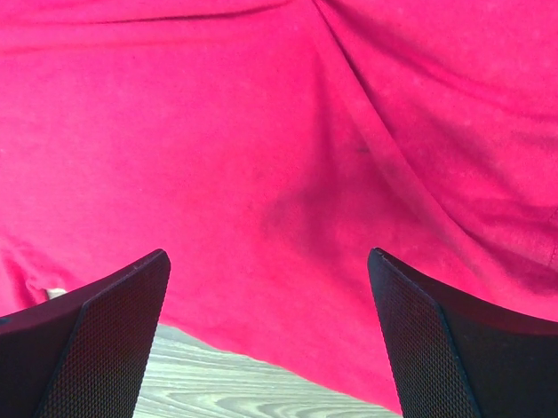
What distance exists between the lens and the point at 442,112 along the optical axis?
0.466 ft

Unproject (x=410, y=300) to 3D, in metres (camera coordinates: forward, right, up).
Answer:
(0.102, 0.039, -0.027)

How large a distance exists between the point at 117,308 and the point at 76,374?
2.3cm

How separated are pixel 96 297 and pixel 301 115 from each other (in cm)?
11.3

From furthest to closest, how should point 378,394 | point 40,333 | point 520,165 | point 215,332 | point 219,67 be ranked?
point 215,332 → point 378,394 → point 219,67 → point 520,165 → point 40,333

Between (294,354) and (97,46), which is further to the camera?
(294,354)

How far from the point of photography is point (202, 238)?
0.207m

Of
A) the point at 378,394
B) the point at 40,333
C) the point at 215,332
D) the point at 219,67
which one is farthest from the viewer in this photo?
the point at 215,332

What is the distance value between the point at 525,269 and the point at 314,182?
0.337 ft

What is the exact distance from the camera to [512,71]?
129mm

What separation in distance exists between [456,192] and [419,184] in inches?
0.62

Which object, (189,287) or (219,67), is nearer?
(219,67)

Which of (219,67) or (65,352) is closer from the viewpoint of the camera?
(65,352)

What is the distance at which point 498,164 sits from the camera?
0.143 meters

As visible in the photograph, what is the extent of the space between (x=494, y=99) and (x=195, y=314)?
0.205 metres

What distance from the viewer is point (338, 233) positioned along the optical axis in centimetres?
17.8

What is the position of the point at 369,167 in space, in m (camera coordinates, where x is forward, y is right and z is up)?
(0.161, 0.042, 0.019)

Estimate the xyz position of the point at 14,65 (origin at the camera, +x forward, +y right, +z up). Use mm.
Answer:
(203, -155, 84)

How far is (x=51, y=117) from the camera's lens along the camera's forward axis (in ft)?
0.684

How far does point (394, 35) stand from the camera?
137mm

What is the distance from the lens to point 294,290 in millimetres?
200

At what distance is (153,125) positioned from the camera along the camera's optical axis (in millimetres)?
188

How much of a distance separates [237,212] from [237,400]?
0.153 meters
